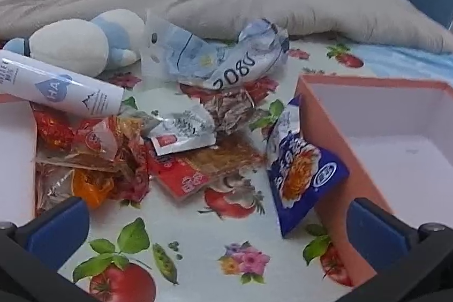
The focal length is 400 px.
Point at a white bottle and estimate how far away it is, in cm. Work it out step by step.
Location: (49, 88)
Opposite edges: (41, 104), (53, 65)
Apparent span = √((53 − 41)² + (104 − 65)²) = 41 px
Real span ≈ 5.6 cm
Distance = focal length × real span / apparent span = 400 × 5.6 / 41 = 54.6 cm
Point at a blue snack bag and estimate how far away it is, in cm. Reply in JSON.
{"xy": [298, 171], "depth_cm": 47.5}
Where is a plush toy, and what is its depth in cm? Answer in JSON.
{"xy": [81, 45], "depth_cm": 58.2}
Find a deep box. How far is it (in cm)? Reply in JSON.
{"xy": [435, 158], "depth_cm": 63.4}
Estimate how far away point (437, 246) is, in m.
0.080
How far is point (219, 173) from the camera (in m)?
0.517
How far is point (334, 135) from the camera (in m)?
0.466
